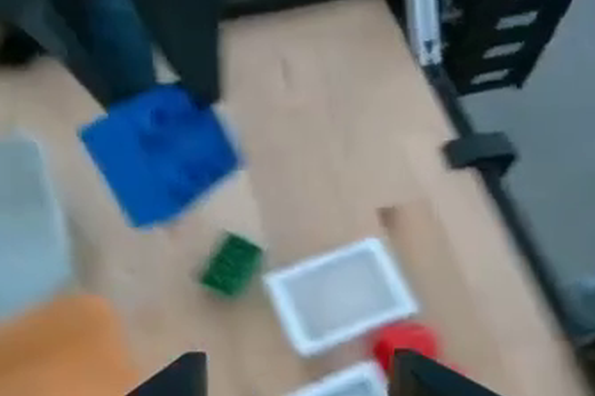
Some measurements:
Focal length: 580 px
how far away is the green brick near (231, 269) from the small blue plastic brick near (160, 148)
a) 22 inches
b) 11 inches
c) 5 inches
b

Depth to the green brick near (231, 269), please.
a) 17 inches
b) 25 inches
a

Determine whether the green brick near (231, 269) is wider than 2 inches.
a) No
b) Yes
a

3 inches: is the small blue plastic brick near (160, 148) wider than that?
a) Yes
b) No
b

